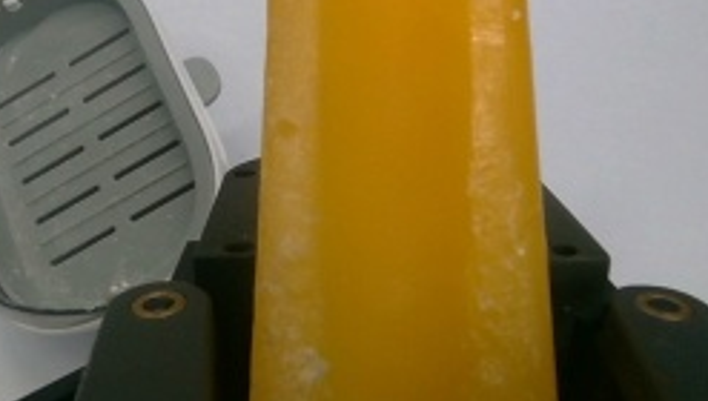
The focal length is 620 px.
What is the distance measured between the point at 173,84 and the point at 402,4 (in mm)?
136

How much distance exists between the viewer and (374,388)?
0.224 ft

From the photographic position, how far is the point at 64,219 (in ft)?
0.67

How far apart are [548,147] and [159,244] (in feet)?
0.53

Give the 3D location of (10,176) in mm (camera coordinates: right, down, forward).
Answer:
(-120, -8, 213)

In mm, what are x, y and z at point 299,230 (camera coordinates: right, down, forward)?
(-7, 4, 74)

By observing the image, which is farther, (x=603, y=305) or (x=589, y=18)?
(x=589, y=18)

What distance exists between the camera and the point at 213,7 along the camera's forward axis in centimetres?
27.5

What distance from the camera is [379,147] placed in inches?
2.98

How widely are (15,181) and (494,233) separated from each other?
0.19 meters

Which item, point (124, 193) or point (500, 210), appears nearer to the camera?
point (500, 210)

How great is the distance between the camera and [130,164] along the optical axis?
0.676 feet

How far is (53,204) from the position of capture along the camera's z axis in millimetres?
207

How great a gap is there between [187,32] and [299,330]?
0.23 meters

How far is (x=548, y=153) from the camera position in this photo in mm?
261

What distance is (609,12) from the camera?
0.946 feet

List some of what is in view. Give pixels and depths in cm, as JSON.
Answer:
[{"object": "grey soap dish", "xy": [50, 138], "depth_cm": 21.4}]

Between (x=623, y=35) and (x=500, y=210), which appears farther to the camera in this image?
(x=623, y=35)
